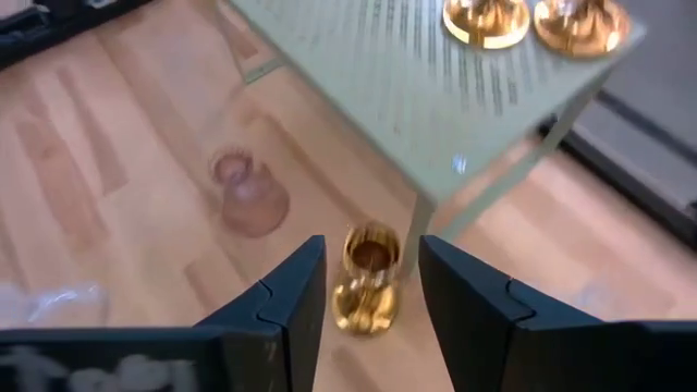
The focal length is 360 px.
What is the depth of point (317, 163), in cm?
40.1
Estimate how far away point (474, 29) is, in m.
0.267
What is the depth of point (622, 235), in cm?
35.3
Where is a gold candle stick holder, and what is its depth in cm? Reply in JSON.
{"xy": [366, 290], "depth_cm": 32.4}
